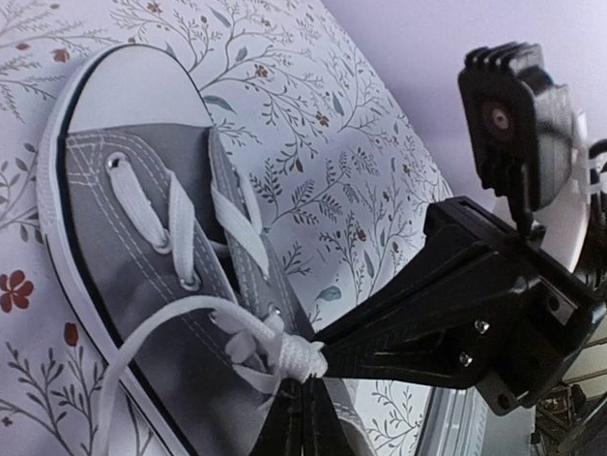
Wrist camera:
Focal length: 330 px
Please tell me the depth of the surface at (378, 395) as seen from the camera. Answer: 22.1 cm
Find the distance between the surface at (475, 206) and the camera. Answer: 15.1 cm
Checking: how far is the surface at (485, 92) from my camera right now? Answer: 8.7 cm
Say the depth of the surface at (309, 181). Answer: 25.2 cm
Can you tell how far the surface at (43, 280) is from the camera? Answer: 10.3 cm
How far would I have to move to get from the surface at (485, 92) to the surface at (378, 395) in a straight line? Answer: 21.5 cm
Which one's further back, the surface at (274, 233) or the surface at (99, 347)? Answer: The surface at (274, 233)
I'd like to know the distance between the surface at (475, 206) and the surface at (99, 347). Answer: 17.7 cm
